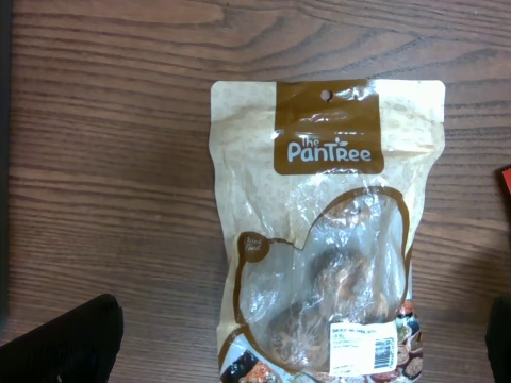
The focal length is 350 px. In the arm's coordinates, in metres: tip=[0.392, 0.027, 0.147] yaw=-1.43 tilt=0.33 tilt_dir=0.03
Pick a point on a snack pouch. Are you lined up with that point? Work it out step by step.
Snack pouch: at (323, 234)
Where the gripper would land: (289, 218)
Gap right in the picture ≈ 0.022 m
Gap up in the picture ≈ -0.011 m
Picture right, in the arm's axes = (cos(yaw), sin(yaw)) = (cos(-1.43), sin(-1.43)) = (0.140, -0.990)
Picture up, in the arm's axes = (-sin(yaw), cos(yaw)) = (0.990, 0.140)
Move = gap right × picture right + gap up × picture up = 0.022 × (0.140, -0.990) + (-0.011) × (0.990, 0.140) = (-0.008, -0.023) m
Goal = tip + move = (0.392, 0.027) + (-0.008, -0.023) = (0.384, 0.004) m
Length of the move = √((-0.008)² + (-0.023)²) = 0.024 m
Lined up (within 0.02 m)? 0.024 ≥ 0.02, so no
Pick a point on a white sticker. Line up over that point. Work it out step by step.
White sticker: at (366, 343)
Where the gripper would land: (289, 218)
Gap right in the picture ≈ 0.052 m
Gap up in the picture ≈ -0.087 m
Picture right, in the arm's axes = (cos(yaw), sin(yaw)) = (cos(-1.43), sin(-1.43)) = (0.140, -0.990)
Picture up, in the arm's axes = (-sin(yaw), cos(yaw)) = (0.990, 0.140)
Move = gap right × picture right + gap up × picture up = 0.052 × (0.140, -0.990) + (-0.087) × (0.990, 0.140) = (-0.079, -0.064) m
Goal = tip + move = (0.392, 0.027) + (-0.079, -0.064) = (0.313, -0.037) m
Length of the move = √((-0.079)² + (-0.064)²) = 0.102 m
Lined up before moving (within 0.02 m)? 0.102 ≥ 0.02, so no
